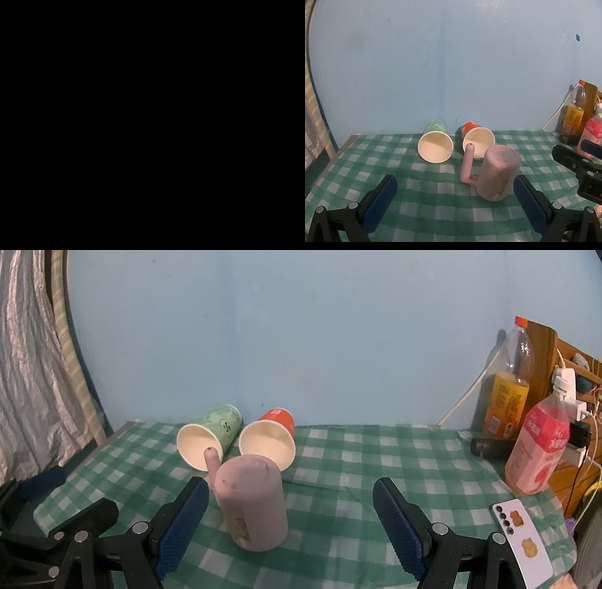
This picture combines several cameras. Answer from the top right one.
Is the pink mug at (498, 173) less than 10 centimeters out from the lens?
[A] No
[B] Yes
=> A
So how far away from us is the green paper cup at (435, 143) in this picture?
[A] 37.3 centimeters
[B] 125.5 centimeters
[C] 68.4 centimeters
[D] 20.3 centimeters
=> A
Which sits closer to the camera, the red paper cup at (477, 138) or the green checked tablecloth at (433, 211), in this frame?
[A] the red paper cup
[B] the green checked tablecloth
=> B
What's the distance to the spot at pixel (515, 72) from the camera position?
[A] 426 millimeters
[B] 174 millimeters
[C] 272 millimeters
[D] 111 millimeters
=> A
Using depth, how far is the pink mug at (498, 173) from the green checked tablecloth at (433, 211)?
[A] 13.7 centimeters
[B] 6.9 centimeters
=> A
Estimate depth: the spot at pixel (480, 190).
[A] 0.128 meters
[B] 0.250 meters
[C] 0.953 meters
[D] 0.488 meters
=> B
